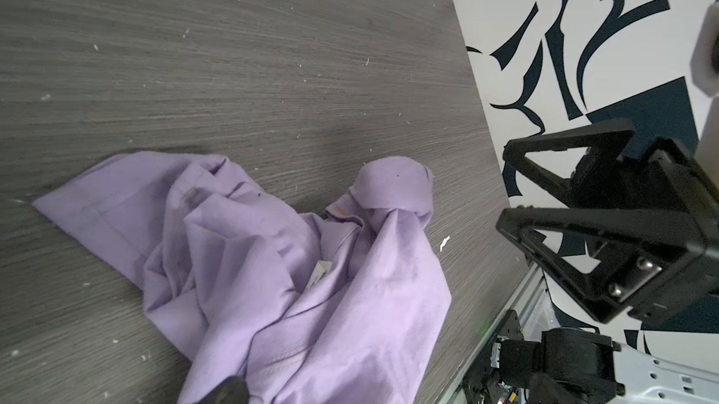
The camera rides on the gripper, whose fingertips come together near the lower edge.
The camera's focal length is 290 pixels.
Input: How far does the cloth located at [328, 349] sit from the gripper fingertips, in cm?
Output: 8.7
